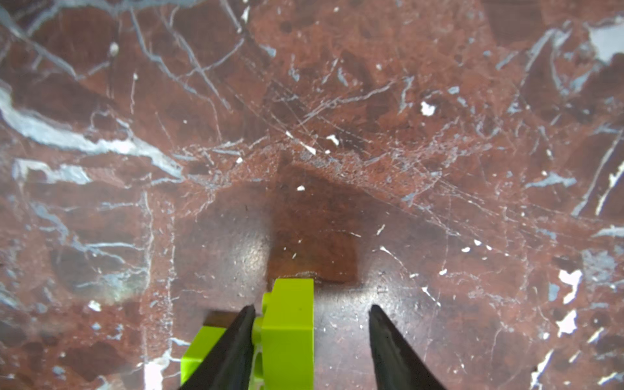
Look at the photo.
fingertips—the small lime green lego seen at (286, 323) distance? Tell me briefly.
approx 2 centimeters
